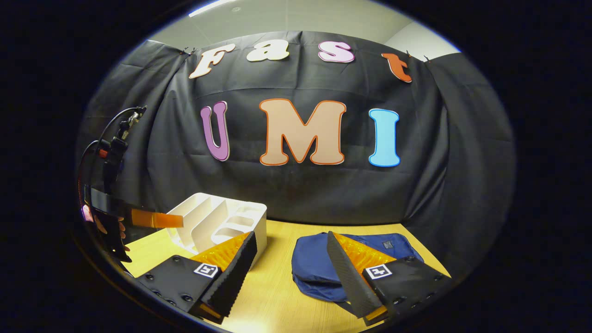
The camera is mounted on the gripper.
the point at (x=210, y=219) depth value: 38 cm
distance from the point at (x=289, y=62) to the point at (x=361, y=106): 42 cm
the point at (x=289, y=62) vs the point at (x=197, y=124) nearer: The point at (x=289, y=62)
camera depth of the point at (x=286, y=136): 58 cm
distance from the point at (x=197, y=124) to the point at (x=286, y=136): 49 cm
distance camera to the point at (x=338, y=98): 55 cm
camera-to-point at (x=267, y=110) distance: 56 cm
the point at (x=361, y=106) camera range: 56 cm
